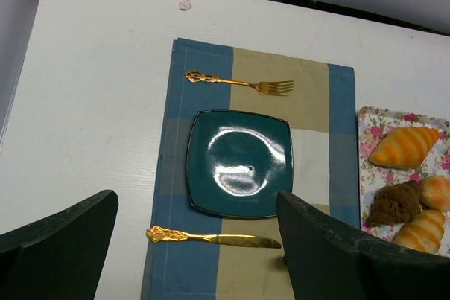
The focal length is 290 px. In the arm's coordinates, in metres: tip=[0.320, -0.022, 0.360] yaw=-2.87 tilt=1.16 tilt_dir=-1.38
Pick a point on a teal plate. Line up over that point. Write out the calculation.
Teal plate: at (238, 155)
Where the gripper would land: (166, 230)
Error right in the picture: about 0.115 m
Error up in the picture: about 0.125 m
Picture right, in the arm's axes = (cos(yaw), sin(yaw)) = (cos(-2.87), sin(-2.87)) = (-0.963, -0.268)
Picture up, in the arm's axes = (-sin(yaw), cos(yaw)) = (0.268, -0.963)
Move = error right * picture right + error up * picture up = 0.115 * (-0.963, -0.268) + 0.125 * (0.268, -0.963) = (-0.077, -0.151) m
Target = tip + move = (0.320, -0.022) + (-0.077, -0.151) = (0.243, -0.173) m
Distance to move = sqrt((-0.077)^2 + (-0.151)^2) = 0.169 m
Lined up already (within 0.02 m)? 0.169 >= 0.02, so no
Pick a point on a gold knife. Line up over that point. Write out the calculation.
Gold knife: at (157, 234)
Where the gripper would land: (166, 230)
Error right in the picture: about -0.014 m
Error up in the picture: about -0.006 m
Picture right, in the arm's axes = (cos(yaw), sin(yaw)) = (cos(-2.87), sin(-2.87)) = (-0.963, -0.268)
Picture up, in the arm's axes = (-sin(yaw), cos(yaw)) = (0.268, -0.963)
Move = error right * picture right + error up * picture up = -0.014 * (-0.963, -0.268) + (-0.006) * (0.268, -0.963) = (0.012, 0.010) m
Target = tip + move = (0.320, -0.022) + (0.012, 0.010) = (0.332, -0.012) m
Distance to move = sqrt(0.012^2 + 0.010^2) = 0.016 m
Lined up already (within 0.02 m)? 0.016 < 0.02, so yes
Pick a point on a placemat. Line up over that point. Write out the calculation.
Placemat: at (191, 274)
Where the gripper would land: (166, 230)
Error right in the picture: about 0.041 m
Error up in the picture: about -0.068 m
Picture right, in the arm's axes = (cos(yaw), sin(yaw)) = (cos(-2.87), sin(-2.87)) = (-0.963, -0.268)
Picture up, in the arm's axes = (-sin(yaw), cos(yaw)) = (0.268, -0.963)
Move = error right * picture right + error up * picture up = 0.041 * (-0.963, -0.268) + (-0.068) * (0.268, -0.963) = (-0.058, 0.054) m
Target = tip + move = (0.320, -0.022) + (-0.058, 0.054) = (0.262, 0.032) m
Distance to move = sqrt((-0.058)^2 + 0.054^2) = 0.079 m
Lined up already (within 0.02 m)? 0.079 >= 0.02, so no
